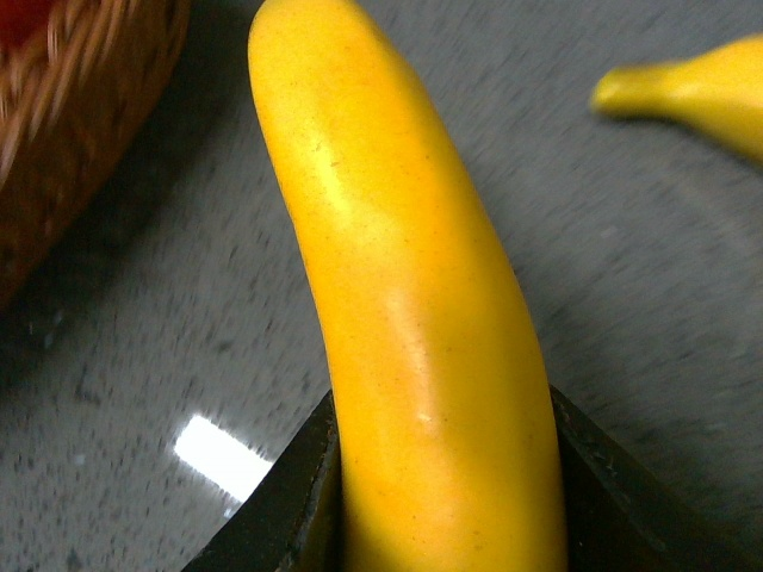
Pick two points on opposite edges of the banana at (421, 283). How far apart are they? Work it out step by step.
Real size ≈ 3.4 cm
Edge pixels: (316, 304), (510, 267)
Apparent size = sqrt((510 - 316)^2 + (304 - 267)^2) = 197 px
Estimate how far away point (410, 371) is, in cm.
7.1
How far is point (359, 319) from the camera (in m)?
0.075
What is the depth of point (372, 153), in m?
0.080
